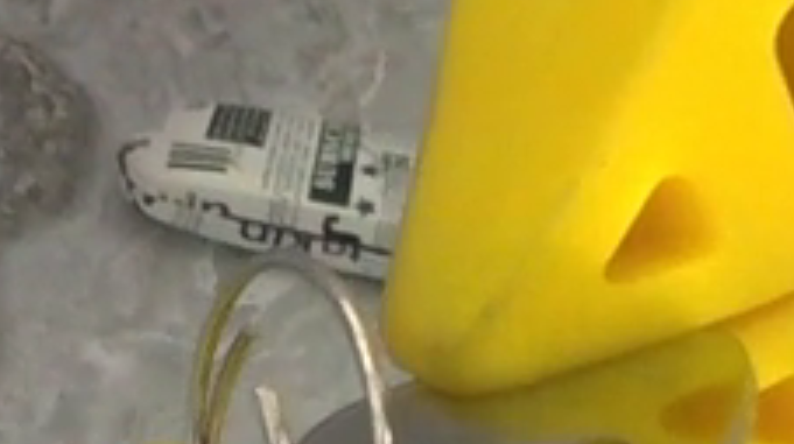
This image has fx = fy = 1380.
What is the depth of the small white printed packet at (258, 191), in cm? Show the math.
Physical size ~ 5.9 cm
Endpoints: (244, 251), (280, 108)
Size in pixels = sqrt((280 - 244)**2 + (251 - 108)**2) = 147 px
Depth = focal length * physical size / size in pixels = 1380 * 5.9 / 147 = 55.4 cm
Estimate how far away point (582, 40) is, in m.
0.076
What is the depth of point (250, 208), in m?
0.520
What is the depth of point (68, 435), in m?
0.474
